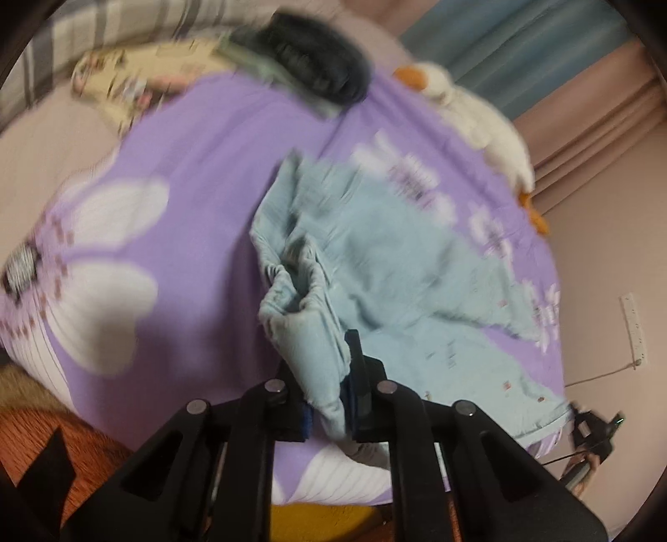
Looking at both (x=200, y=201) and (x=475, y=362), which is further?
(x=475, y=362)

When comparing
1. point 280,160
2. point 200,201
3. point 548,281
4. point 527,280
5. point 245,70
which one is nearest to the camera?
point 200,201

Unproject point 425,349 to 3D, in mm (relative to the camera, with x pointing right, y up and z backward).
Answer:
(93, -78, -243)

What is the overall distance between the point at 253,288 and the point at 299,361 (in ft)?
0.343

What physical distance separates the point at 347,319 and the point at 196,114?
0.788ft

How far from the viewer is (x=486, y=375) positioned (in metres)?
0.298

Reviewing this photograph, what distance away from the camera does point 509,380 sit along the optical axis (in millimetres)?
336

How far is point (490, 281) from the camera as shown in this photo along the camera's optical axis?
0.368 m

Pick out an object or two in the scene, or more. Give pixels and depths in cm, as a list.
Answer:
- white plush goose [479,112]: 64.9 cm
- bed [200,175]: 18.1 cm
- dark folded garment [316,70]: 28.2 cm
- light blue pants [387,267]: 23.5 cm

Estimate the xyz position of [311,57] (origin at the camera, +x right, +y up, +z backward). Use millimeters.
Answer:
(-33, 308, -269)

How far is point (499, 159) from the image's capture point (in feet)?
2.236

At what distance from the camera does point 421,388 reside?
219 millimetres

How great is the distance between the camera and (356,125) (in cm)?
38.2

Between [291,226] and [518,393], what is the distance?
18.69 inches

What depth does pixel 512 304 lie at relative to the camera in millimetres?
448

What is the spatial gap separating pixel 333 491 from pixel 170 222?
9.15 inches

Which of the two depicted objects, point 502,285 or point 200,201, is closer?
point 200,201

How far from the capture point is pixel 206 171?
18.5 centimetres
